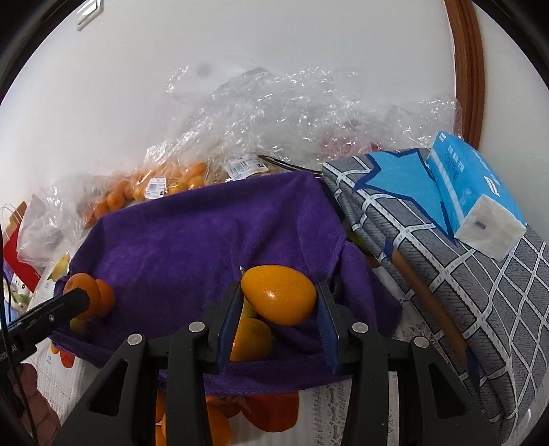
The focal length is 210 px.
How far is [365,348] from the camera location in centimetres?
6.4

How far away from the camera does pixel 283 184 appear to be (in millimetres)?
239

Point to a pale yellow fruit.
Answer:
[247, 310]

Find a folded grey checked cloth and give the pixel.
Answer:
(463, 281)

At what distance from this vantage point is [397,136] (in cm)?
29.9

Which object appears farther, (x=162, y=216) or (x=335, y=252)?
(x=162, y=216)

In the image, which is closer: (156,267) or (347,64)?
(156,267)

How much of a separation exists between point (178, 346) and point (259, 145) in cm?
28.6

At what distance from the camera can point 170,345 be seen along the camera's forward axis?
0.063 m

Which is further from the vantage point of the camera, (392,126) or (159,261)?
(392,126)

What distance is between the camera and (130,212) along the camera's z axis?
250 mm

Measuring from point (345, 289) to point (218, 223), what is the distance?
0.548 ft

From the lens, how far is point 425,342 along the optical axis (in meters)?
0.060

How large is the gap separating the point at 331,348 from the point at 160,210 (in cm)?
26.6

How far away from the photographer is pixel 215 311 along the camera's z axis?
9.0 centimetres

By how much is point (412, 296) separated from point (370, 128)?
284mm

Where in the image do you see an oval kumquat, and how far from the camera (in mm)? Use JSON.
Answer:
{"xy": [278, 298], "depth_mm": 100}

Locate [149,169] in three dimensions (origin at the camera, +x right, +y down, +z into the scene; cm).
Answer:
(-24.4, -12.1, 33.5)

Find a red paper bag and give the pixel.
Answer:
(17, 247)

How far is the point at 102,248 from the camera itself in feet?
0.765

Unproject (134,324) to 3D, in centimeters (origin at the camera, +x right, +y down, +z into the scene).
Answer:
(-13.6, 8.5, 15.2)

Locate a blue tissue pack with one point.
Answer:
(470, 191)

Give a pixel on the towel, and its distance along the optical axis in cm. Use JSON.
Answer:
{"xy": [205, 240], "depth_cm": 22.5}
